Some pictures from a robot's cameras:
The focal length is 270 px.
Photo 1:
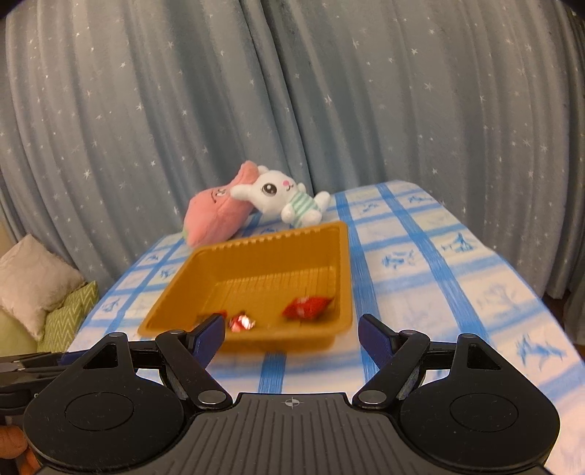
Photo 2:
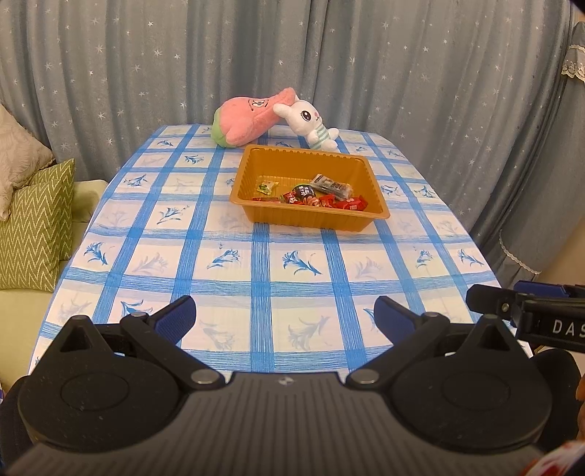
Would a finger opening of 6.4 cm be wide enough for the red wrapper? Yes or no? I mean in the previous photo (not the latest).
yes
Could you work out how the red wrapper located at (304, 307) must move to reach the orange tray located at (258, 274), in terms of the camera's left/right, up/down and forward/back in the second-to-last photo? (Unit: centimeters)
left by 6.9, up by 3.0, forward by 12.7
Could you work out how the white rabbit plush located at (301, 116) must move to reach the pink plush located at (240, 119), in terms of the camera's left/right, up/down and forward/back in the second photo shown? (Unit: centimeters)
left by 15.1, down by 0.7, back by 0.1
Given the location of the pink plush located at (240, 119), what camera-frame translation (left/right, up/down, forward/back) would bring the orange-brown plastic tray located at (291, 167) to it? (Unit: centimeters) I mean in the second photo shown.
left by 12.4, up by 13.7, forward by 4.2
